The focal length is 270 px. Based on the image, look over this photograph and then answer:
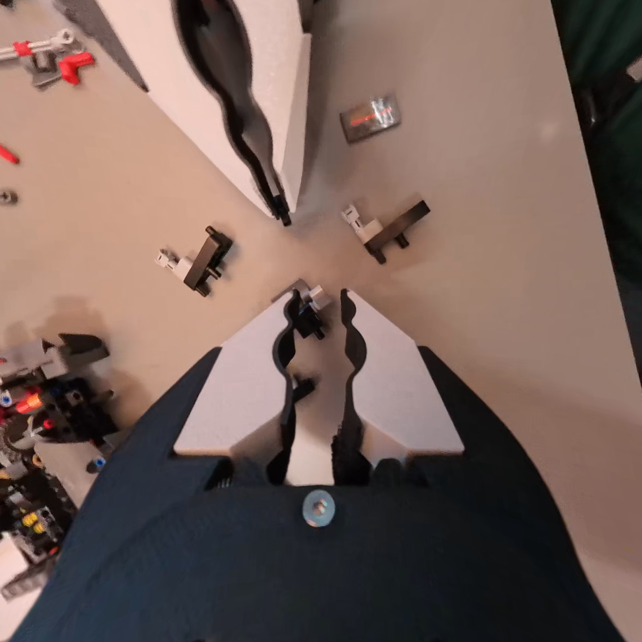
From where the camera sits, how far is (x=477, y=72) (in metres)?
0.153

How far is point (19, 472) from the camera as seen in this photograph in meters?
0.168

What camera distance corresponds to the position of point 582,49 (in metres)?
0.148

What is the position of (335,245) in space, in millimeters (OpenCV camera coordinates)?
(9, -48, 169)

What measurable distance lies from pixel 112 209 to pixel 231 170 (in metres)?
0.108

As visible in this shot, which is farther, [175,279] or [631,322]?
[631,322]

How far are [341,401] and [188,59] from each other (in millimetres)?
181

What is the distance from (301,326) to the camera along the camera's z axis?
0.164m

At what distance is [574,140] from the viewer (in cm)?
15.5

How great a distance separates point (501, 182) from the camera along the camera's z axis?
160 mm

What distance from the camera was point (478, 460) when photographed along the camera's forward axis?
0.198 ft

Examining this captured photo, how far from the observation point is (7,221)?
0.175 m

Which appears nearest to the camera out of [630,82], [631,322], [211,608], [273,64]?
[211,608]

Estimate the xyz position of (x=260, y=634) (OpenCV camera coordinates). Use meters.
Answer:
(-0.008, 0.043, 0.037)

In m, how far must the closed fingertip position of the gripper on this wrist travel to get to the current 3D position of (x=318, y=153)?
0.086

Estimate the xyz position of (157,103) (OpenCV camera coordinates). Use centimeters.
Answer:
(-6.1, -8.1, 10.1)

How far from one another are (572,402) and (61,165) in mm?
362

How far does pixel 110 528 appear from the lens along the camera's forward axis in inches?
1.96

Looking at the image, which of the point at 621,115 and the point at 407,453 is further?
the point at 621,115

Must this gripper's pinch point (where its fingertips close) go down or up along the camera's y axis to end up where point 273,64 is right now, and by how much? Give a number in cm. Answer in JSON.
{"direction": "up", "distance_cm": 7.5}

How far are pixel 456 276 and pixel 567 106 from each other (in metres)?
0.110

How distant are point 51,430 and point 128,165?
0.174m

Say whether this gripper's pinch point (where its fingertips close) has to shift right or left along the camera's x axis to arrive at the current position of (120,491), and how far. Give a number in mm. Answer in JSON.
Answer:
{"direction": "left", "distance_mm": 41}

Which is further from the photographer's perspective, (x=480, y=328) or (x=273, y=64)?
(x=480, y=328)

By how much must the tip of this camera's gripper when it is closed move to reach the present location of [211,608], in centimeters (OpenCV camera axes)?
(-1.6, 5.7, -11.3)

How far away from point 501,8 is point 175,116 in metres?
0.186

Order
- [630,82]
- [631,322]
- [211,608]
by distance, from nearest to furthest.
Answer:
[211,608]
[630,82]
[631,322]
